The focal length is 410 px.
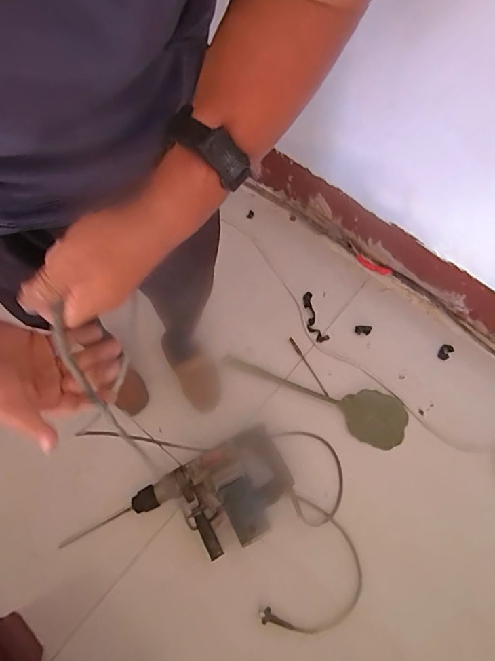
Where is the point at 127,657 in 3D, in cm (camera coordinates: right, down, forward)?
(-26.9, 73.5, 92.4)

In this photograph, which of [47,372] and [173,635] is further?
[173,635]

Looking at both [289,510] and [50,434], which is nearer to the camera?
[50,434]

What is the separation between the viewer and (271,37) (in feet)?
0.915

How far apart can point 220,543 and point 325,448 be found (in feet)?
1.118

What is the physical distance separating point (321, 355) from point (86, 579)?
779 millimetres

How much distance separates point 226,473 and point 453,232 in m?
0.812

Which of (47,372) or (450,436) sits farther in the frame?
(450,436)

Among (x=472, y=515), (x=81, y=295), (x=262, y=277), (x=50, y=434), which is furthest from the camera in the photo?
(x=262, y=277)

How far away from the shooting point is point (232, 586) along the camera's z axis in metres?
0.983

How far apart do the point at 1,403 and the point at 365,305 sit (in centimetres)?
104.1

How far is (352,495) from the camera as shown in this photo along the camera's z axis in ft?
3.312

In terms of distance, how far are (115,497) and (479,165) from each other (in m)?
1.105

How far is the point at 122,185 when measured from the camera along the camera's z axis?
1.422ft

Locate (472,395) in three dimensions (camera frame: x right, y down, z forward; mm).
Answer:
(608, 177, 1113)

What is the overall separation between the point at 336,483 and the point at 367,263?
65.5 centimetres

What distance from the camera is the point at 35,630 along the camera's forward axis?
875 millimetres

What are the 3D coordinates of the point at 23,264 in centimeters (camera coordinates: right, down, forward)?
(-29.5, -8.7, 54.1)

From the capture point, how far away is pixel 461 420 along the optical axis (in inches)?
42.51

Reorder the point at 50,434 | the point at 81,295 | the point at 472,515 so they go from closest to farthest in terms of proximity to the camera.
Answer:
the point at 81,295, the point at 50,434, the point at 472,515

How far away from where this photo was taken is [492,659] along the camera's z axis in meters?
0.858

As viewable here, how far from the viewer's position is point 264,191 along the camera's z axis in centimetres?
137.4

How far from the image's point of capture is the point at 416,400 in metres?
1.101
